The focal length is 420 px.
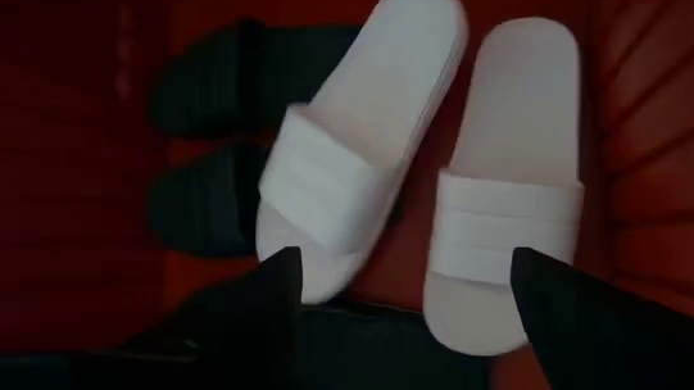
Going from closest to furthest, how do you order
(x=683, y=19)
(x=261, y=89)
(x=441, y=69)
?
(x=683, y=19), (x=441, y=69), (x=261, y=89)

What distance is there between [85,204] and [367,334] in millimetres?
248

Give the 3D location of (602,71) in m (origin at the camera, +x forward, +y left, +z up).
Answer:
(0.271, -0.174, 0.084)

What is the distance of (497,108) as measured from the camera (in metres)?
0.293

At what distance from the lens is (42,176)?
31.4 cm

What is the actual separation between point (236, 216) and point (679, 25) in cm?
28.8

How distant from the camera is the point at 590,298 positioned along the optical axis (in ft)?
0.238

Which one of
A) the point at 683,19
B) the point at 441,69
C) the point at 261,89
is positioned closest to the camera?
the point at 683,19

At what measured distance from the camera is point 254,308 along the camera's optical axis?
7.3 centimetres

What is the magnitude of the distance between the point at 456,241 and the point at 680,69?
14.8 centimetres

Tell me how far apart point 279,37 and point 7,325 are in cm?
28.6

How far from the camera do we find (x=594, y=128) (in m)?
0.288

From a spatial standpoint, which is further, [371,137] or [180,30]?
[180,30]

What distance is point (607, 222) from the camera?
0.923 ft

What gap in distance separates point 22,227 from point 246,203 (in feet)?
0.495

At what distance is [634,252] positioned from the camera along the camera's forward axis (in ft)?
0.782

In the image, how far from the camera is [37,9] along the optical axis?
0.320 metres

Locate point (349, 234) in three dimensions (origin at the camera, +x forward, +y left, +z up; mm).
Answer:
(275, -2, -26)

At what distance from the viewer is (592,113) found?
0.955ft

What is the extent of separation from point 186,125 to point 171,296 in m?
0.165

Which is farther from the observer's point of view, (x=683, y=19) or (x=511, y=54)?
(x=511, y=54)

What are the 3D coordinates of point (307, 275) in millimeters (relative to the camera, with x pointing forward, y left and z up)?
(301, 28, -58)

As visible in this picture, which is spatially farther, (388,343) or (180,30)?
(180,30)
